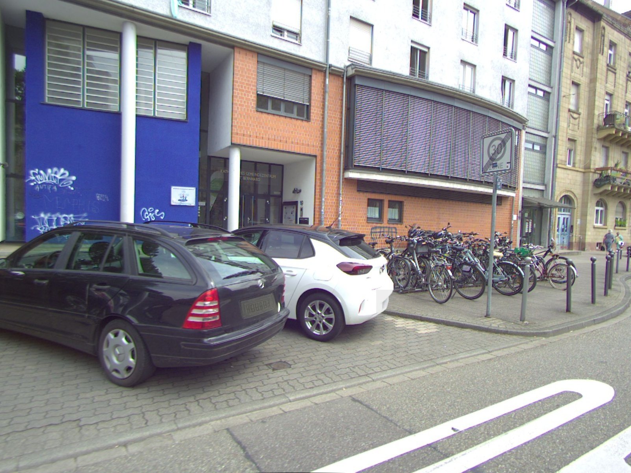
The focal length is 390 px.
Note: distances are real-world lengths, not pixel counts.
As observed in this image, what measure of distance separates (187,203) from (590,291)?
11814 millimetres

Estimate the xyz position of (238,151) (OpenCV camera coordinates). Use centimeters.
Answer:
(-312, -333, 1563)

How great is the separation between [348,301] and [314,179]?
11284mm

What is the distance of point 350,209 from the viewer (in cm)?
1691

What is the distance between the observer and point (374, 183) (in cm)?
1760

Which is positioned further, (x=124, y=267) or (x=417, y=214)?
(x=417, y=214)

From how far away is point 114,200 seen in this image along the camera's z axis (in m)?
12.4

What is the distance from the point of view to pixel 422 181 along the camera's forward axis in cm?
1841

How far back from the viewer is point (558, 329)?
6119mm

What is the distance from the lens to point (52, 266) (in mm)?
3974

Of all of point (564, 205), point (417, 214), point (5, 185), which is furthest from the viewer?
point (564, 205)

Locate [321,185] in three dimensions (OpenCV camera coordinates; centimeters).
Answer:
(23, -199, 1592)

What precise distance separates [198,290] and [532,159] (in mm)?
27139

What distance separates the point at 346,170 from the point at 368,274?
11.4m

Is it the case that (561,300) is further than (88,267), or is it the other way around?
(561,300)

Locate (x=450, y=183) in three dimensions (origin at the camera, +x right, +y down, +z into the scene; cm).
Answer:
(649, -247, 1903)

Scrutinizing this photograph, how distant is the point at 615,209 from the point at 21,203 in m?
38.3

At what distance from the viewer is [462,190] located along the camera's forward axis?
69.5 feet

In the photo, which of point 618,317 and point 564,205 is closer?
point 618,317

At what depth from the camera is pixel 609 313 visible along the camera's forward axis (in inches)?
298

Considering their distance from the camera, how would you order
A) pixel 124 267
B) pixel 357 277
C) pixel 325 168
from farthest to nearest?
pixel 325 168
pixel 357 277
pixel 124 267

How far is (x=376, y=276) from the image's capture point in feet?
18.3

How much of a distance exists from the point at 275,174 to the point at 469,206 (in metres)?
10.8
